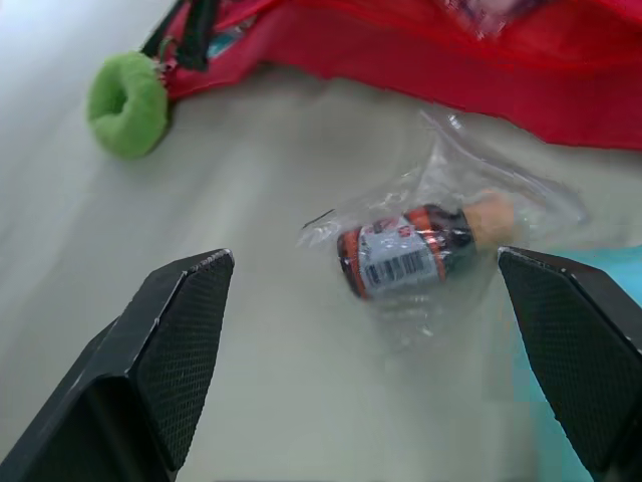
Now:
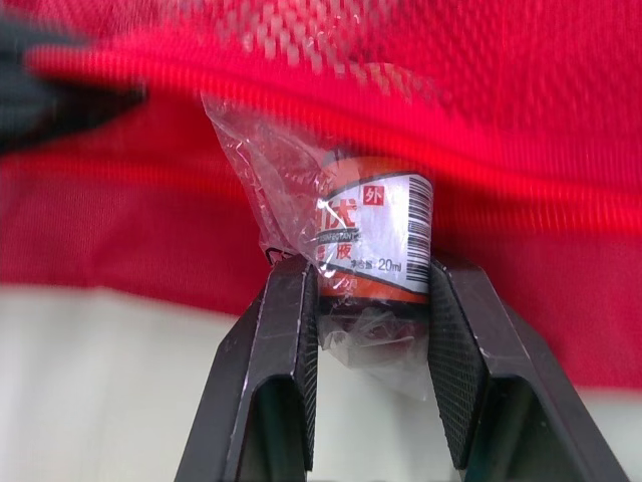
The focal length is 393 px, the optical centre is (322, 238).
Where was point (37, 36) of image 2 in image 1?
out of view
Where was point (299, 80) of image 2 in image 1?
out of view
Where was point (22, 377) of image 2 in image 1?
[270, 166]
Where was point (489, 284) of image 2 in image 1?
on the gripper
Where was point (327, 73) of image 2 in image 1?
out of view
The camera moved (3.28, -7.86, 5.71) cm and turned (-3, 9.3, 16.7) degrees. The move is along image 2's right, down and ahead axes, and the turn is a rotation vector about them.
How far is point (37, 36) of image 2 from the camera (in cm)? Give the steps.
Same point in image 1: out of view, so can't triangulate
Depth ~ 8.4 cm
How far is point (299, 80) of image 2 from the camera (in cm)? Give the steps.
Same point in image 1: out of view, so can't triangulate
Depth ~ 7.5 cm
